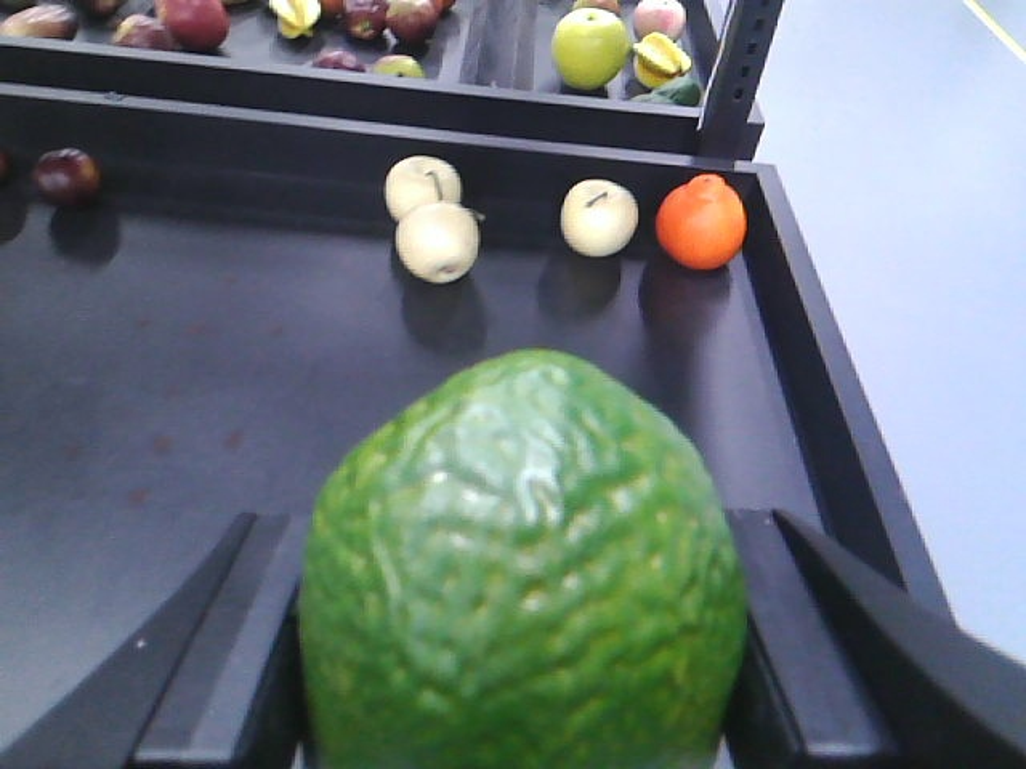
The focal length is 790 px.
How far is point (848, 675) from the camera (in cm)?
8.3
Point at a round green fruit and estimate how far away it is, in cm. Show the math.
Location: (589, 39)
Edges: (552, 48), (629, 48)
Apparent size = 629 - 552 = 77 px
Actual size ≈ 11.0 cm
Distance from the camera = focal length × actual size / apparent size = 790 × 11.0 / 77 = 112.9 cm
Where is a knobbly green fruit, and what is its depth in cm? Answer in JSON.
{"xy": [521, 596], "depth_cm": 8.2}
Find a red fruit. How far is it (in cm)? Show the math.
Location: (197, 32)
Edges: (167, 26), (228, 26)
Apparent size = 228 - 167 = 61 px
Actual size ≈ 8.3 cm
Distance from the camera = focal length × actual size / apparent size = 790 × 8.3 / 61 = 107.5 cm
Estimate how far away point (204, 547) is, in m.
0.569
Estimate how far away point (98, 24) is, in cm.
120.1
